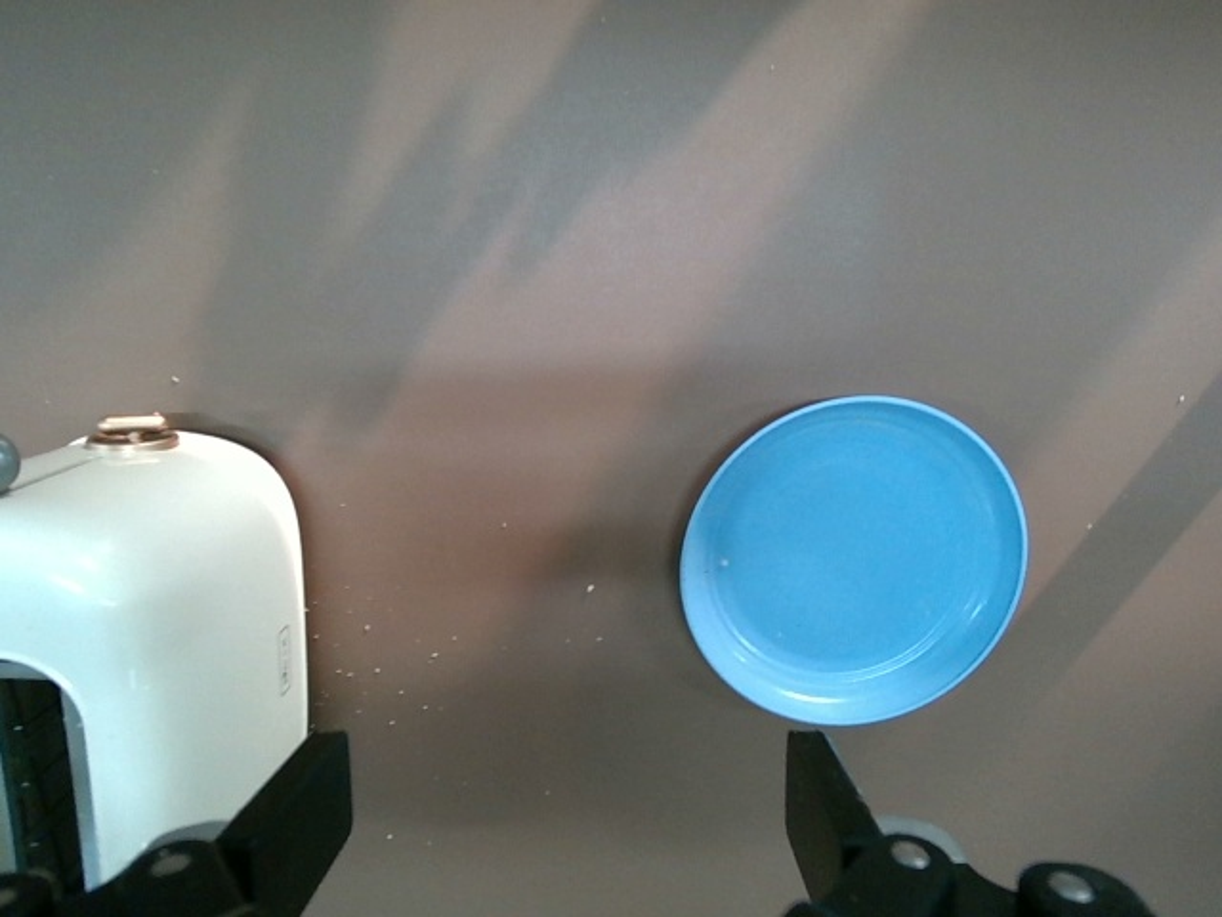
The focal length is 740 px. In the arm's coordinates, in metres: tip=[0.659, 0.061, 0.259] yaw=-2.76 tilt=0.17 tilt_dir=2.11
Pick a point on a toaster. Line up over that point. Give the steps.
Toaster: at (155, 602)
Where the gripper would land: (585, 455)
Gap right in the image ≈ -0.165 m
Gap up in the image ≈ -0.017 m
Image right, in the arm's axes = (cos(yaw), sin(yaw)) = (cos(-2.76), sin(-2.76)) = (-0.928, -0.372)
Image up, in the arm's axes = (-sin(yaw), cos(yaw)) = (0.372, -0.928)
Move = gap right × image right + gap up × image up = -0.165 × (-0.928, -0.372) + (-0.017) × (0.372, -0.928) = (0.147, 0.077) m
Target = tip + move = (0.659, 0.061) + (0.147, 0.077) = (0.806, 0.138) m
Length of the move = √(0.147² + 0.077²) = 0.166 m
Lined up already (within 0.02 m)? 0.166 ≥ 0.02, so no
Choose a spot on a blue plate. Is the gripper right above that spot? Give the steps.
Blue plate: at (854, 558)
Where the gripper would land: (585, 455)
Gap right in the image ≈ 0.157 m
Gap up in the image ≈ -0.067 m
Image right, in the arm's axes = (cos(yaw), sin(yaw)) = (cos(-2.76), sin(-2.76)) = (-0.928, -0.372)
Image up, in the arm's axes = (-sin(yaw), cos(yaw)) = (0.372, -0.928)
Move = gap right × image right + gap up × image up = 0.157 × (-0.928, -0.372) + (-0.067) × (0.372, -0.928) = (-0.171, 0.004) m
Target = tip + move = (0.659, 0.061) + (-0.171, 0.004) = (0.488, 0.065) m
Length of the move = √((-0.171)² + 0.004²) = 0.171 m
Lined up (within 0.02 m)? 0.171 ≥ 0.02, so no
